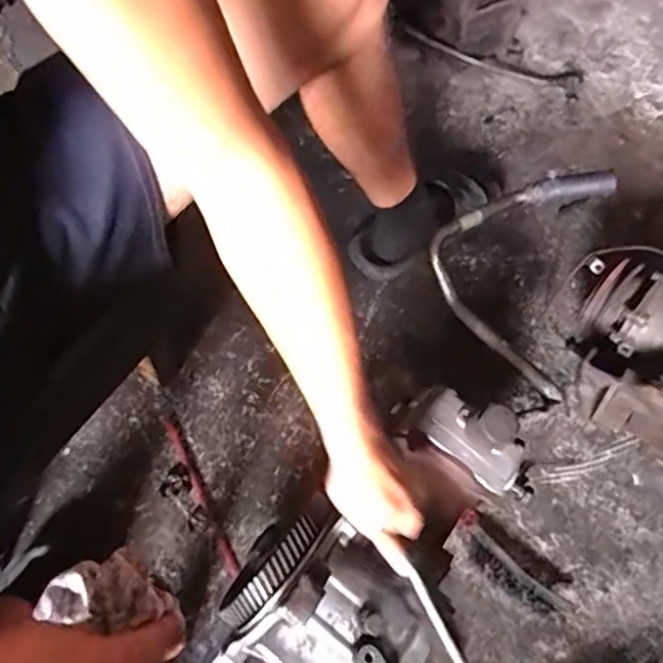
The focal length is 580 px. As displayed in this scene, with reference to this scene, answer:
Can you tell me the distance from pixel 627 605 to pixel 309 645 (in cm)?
41.9

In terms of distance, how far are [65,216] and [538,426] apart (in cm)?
64.4

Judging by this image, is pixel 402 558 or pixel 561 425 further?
pixel 561 425

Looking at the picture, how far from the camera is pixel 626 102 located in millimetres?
1132

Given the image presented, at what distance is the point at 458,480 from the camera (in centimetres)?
61.9

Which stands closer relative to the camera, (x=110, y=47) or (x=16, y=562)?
(x=110, y=47)

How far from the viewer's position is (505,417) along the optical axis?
595 millimetres

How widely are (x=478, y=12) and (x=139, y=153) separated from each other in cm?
79.9

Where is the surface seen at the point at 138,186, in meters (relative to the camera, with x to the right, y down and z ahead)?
(-0.160, -0.120, 0.480)

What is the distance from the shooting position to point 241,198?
0.364 meters

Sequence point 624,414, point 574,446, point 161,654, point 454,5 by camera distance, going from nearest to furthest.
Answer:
point 161,654, point 624,414, point 574,446, point 454,5

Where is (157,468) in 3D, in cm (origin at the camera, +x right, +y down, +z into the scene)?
(-22.2, 17.5, 73.7)

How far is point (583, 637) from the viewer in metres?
0.685

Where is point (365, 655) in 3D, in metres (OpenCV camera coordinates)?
(0.030, 0.285, 0.510)

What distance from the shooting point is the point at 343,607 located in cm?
53.4

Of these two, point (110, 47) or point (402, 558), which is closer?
point (110, 47)

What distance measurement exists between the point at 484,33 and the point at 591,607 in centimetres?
93.4

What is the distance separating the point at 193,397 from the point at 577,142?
2.682 ft

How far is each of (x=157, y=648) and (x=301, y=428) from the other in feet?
1.570

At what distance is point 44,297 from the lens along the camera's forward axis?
0.478 m

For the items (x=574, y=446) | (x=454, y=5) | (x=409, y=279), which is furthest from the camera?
(x=454, y=5)

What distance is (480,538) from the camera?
2.348ft

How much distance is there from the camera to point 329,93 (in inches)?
23.16
